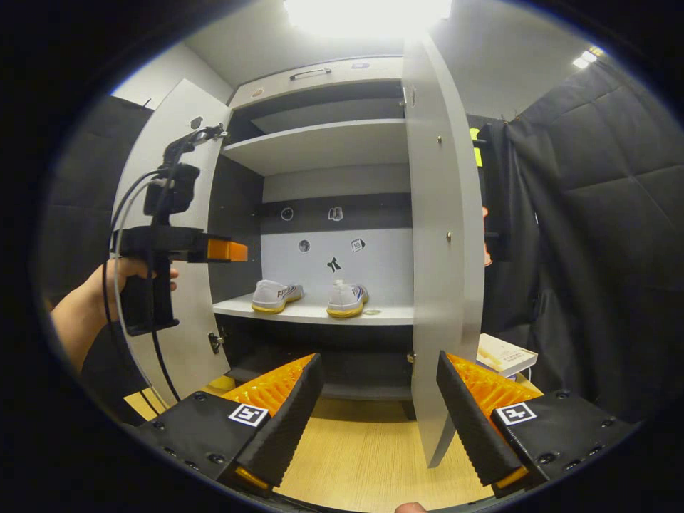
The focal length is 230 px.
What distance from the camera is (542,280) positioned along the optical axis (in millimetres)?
724

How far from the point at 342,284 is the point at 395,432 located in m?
0.401

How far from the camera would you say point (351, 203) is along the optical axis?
0.660 meters

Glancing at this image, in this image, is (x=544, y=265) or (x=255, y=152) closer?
(x=255, y=152)

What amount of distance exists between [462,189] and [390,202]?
1.778 ft

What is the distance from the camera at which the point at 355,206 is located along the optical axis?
2.159 ft

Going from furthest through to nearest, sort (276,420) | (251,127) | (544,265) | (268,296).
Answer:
(544,265), (251,127), (268,296), (276,420)

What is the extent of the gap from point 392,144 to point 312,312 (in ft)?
1.577

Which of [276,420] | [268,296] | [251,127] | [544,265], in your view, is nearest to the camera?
[276,420]

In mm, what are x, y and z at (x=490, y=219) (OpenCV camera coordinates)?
(664, -197, 859)

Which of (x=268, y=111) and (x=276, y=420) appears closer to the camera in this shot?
(x=276, y=420)

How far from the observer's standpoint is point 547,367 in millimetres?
566

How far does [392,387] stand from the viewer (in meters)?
0.395

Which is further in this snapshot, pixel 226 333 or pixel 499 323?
pixel 499 323

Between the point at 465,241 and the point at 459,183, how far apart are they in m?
0.042

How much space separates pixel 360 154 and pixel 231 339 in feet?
2.128

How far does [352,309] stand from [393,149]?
45.7cm

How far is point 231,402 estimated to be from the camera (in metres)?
0.071

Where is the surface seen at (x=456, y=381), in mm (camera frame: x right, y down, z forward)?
(57, 75, 91)

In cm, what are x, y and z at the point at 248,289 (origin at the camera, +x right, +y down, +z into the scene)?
(-28.2, 10.8, 63.2)

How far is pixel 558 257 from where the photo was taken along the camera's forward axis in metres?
0.594

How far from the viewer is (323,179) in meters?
0.671

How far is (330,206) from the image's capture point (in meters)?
0.671
